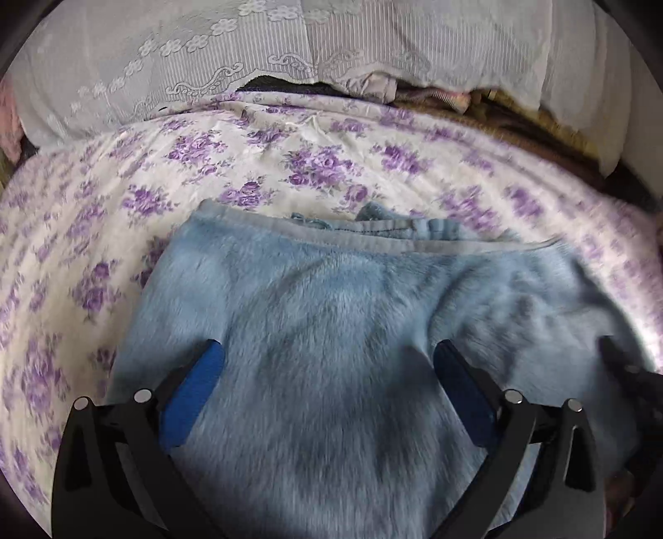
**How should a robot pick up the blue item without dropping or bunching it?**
Grip it firmly by the edge band and lift slowly so the soft fabric doesn't slip or bunch up.

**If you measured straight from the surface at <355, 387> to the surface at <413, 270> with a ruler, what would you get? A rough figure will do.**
I get 7 centimetres.

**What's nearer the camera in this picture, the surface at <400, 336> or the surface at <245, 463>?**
The surface at <245, 463> is closest.

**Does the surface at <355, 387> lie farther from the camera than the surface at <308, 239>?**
no

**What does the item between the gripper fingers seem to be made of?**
Soft, fuzzy fleece fabric

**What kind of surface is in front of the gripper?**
It is a surface covered with a white cloth that has a purple floral print.

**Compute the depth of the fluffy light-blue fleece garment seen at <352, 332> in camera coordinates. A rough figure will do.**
About 11 centimetres from the camera.

